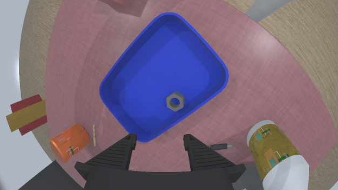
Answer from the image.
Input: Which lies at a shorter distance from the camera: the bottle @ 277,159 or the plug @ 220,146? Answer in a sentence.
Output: Comparing how far the bottle @ 277,159 and the plug @ 220,146 are from the camera, the nearer is the bottle.
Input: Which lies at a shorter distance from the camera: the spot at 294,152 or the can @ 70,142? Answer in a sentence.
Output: Comparing how far the spot at 294,152 and the can @ 70,142 are from the camera, the nearer is the spot at 294,152.
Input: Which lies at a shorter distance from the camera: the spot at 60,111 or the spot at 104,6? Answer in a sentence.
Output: Comparing how far the spot at 60,111 and the spot at 104,6 are from the camera, the nearer is the spot at 104,6.
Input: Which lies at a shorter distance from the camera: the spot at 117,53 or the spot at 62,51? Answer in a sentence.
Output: Comparing how far the spot at 117,53 and the spot at 62,51 are from the camera, the nearer is the spot at 117,53.
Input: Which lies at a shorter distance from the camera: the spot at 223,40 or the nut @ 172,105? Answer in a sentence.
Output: Comparing how far the spot at 223,40 and the nut @ 172,105 are from the camera, the nearer is the spot at 223,40.
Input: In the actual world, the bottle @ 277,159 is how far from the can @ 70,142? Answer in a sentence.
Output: Taking depth into account, the bottle @ 277,159 and the can @ 70,142 are 407 mm apart.
